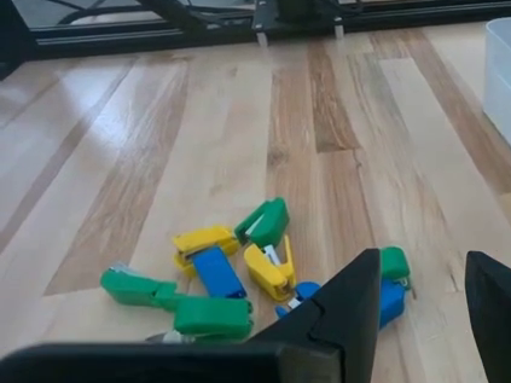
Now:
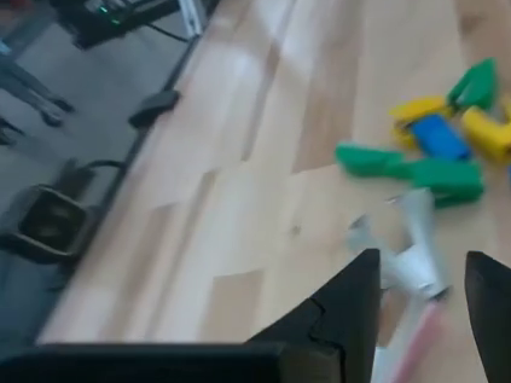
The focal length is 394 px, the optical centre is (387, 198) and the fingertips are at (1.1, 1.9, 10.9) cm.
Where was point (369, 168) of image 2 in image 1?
[135, 298]
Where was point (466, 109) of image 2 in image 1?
[249, 245]
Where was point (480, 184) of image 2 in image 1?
[247, 322]
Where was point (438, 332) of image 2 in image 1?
out of view
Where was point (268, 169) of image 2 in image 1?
[18, 287]
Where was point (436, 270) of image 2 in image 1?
out of view
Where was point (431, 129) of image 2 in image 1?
[210, 263]
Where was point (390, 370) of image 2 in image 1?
out of view
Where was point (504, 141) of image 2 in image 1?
[275, 282]
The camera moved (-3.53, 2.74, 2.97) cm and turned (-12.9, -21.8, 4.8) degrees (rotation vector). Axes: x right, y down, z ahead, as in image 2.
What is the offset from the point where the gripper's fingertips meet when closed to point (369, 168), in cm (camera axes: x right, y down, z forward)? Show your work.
Same point in image 1: (135, 298)
Lens distortion: small
Without the rotation = (135, 298) rotated by (12.9, 21.8, -4.8) degrees = (320, 211)
Shift in x = 320 - 369 = -49 px
Pixels from centre = 320 - 387 = -67 px
Depth = (focal length · move right - pixels from centre · move ahead) / shift = (394 · (-3.53) - (-67) · 2.97) / (-49) = (-1390.82 - (-198.99)) / (-49) = -1191.83 / (-49) = 24.3 cm
Right of the camera = (x - centre x) · depth / focal length = (369 - 387) · 24.3 / 394 = -1.1 cm
Down from the camera = (y - centre y) · depth / focal length = (168 - 198) · 24.3 / 394 = -1.9 cm
From the fingertips = (right, down, depth) - fingertips = (-1.1, -1.9, 24.3) - (1.1, 1.9, 10.9) = (-2.2, -3.8, 13.4) cm
Is that point where the fingertips would close? no
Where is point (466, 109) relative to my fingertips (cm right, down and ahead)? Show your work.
Same point in image 1: (249, 245)
Lens distortion: small
Without the rotation = (249, 245) rotated by (12.9, 21.8, -4.8) degrees = (405, 159)
Shift in x = 405 - 466 = -61 px
Pixels from centre = 405 - 387 = 18 px
Depth = (focal length · move right - pixels from centre · move ahead) / shift = (394 · (-3.53) - 18 · 2.97) / (-61) = (-1390.82 - 53.46) / (-61) = -1444.28 / (-61) = 23.7 cm
Right of the camera = (x - centre x) · depth / focal length = (466 - 387) · 23.7 / 394 = 4.8 cm
Down from the camera = (y - centre y) · depth / focal length = (109 - 198) · 23.7 / 394 = -5.4 cm
From the fingertips = (right, down, depth) - fingertips = (4.8, -5.4, 23.7) - (1.1, 1.9, 10.9) = (3.7, -7.3, 12.8) cm
Is that point where the fingertips would close? no
